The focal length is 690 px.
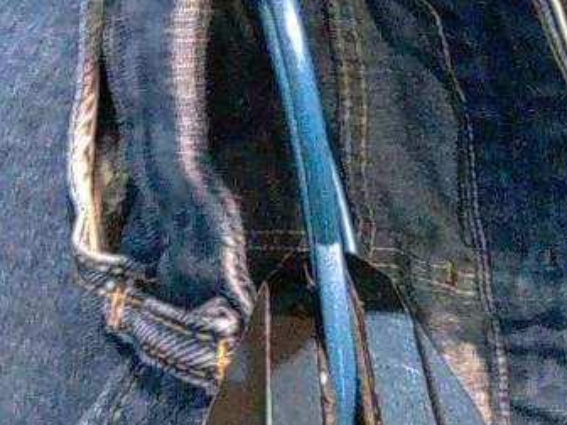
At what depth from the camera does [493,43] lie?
0.149 meters

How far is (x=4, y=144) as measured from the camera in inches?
5.73

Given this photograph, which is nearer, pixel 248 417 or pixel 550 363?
pixel 248 417

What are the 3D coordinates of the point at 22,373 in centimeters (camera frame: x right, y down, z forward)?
(-5.1, 3.1, 13.3)

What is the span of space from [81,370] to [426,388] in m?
0.070

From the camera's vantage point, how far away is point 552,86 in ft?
0.471

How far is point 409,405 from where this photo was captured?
0.248 feet

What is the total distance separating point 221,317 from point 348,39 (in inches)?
3.10

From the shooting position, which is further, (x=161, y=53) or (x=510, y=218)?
(x=510, y=218)

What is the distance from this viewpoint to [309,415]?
74 millimetres

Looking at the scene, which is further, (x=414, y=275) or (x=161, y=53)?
(x=414, y=275)

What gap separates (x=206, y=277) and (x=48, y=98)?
0.062m

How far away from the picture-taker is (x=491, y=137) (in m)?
0.151

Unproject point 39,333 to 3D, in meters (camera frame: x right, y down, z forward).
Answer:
(-0.047, 0.023, 0.132)

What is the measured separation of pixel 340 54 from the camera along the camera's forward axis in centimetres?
15.2

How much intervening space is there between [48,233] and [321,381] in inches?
3.07

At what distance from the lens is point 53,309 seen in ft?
0.430
